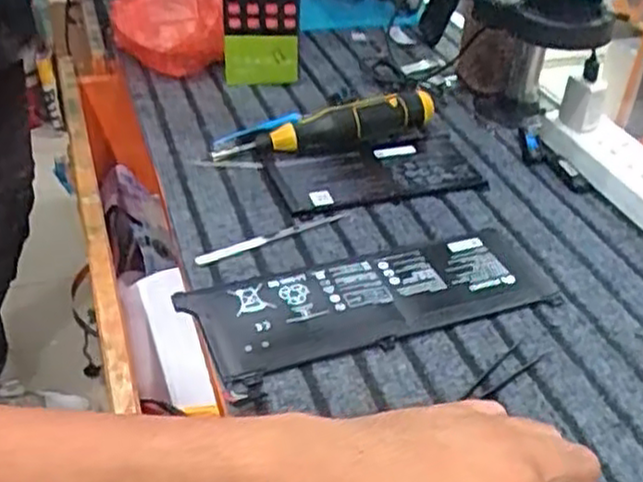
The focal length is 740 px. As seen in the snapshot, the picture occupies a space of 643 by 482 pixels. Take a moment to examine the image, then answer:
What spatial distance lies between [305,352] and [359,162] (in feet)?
0.834

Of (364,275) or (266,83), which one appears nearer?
(364,275)

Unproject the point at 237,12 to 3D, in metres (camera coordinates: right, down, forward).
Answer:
(-0.089, -0.242, 0.782)

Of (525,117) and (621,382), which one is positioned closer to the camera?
(621,382)

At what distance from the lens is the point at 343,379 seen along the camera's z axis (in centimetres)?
47.4

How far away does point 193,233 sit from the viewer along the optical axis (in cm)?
58.6

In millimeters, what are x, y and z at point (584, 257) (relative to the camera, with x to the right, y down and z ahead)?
(211, 13, 589)

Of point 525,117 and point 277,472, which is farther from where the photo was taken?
point 525,117

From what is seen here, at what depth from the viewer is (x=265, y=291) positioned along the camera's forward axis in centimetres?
52.3

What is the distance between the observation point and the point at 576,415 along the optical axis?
0.458m

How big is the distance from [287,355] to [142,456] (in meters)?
0.169

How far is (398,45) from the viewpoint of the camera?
93.0cm

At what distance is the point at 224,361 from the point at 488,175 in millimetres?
333

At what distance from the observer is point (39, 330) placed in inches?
66.44

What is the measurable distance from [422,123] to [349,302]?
268 mm

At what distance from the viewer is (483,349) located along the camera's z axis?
498mm

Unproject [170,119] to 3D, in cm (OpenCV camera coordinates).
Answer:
(-14.7, -11.8, 72.2)

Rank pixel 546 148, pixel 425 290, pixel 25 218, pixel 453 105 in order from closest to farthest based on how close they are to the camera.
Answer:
pixel 425 290 → pixel 546 148 → pixel 453 105 → pixel 25 218

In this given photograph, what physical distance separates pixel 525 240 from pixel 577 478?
286mm

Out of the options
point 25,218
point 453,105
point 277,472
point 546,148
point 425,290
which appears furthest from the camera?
point 25,218

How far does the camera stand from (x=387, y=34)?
914mm

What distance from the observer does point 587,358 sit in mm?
500

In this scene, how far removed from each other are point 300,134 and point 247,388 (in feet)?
0.961
